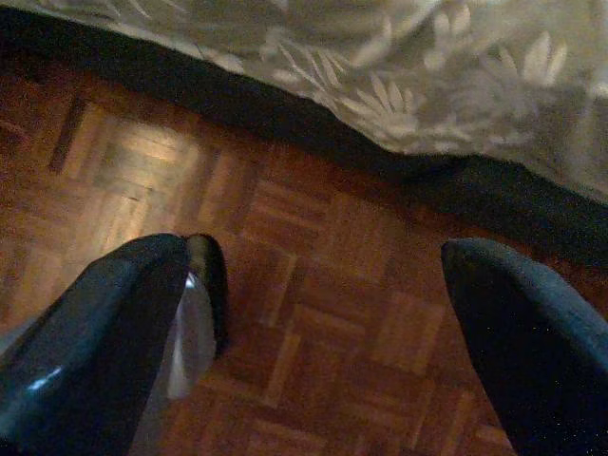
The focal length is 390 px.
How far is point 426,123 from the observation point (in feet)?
1.209

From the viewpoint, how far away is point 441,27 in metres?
0.253

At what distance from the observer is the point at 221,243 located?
2.078ft

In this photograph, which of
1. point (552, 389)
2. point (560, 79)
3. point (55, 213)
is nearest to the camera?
point (552, 389)

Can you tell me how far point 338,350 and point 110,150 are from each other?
50.4 cm

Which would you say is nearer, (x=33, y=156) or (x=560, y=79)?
(x=560, y=79)

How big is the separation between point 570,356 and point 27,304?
72.5 centimetres

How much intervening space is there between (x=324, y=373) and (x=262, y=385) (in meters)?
0.108

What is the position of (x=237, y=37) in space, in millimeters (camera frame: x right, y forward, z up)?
(-55, 327, 159)

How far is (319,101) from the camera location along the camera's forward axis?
0.393 m

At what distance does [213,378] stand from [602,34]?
2.124 ft

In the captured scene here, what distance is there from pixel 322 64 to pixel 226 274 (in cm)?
40.6

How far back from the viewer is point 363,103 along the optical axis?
35.7 cm

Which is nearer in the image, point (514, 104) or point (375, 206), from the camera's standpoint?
point (514, 104)

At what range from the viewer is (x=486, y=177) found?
44.2 cm

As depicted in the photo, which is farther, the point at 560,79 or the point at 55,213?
the point at 55,213

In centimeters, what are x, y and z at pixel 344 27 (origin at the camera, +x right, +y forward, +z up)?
(3.1, 27.2, 14.0)

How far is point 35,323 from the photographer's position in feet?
0.200

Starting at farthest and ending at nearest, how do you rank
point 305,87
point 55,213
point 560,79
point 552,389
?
point 55,213 → point 305,87 → point 560,79 → point 552,389

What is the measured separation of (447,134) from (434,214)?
0.306 metres

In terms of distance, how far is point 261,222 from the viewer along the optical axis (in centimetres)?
64.0

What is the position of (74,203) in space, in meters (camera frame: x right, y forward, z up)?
(-0.361, 0.607, 0.030)

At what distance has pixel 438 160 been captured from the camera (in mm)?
453
